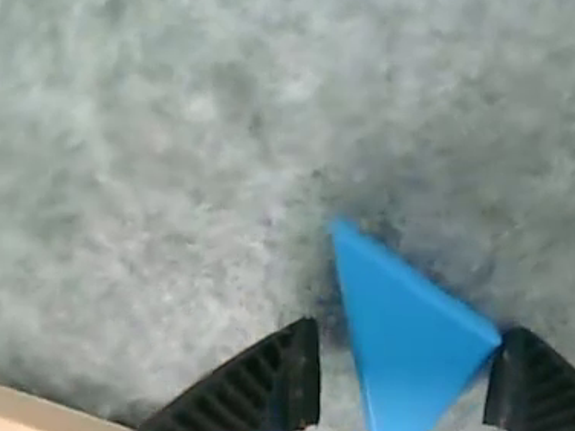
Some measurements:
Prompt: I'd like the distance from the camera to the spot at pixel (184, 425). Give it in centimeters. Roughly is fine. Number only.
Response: 10

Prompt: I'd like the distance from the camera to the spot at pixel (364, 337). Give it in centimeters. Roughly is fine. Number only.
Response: 11

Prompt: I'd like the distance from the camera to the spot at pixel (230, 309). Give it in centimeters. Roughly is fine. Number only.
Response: 13

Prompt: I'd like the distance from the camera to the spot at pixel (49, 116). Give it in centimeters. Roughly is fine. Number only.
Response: 12

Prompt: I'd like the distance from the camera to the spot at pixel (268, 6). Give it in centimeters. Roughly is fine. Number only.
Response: 11

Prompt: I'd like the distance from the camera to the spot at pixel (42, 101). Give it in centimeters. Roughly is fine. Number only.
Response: 12

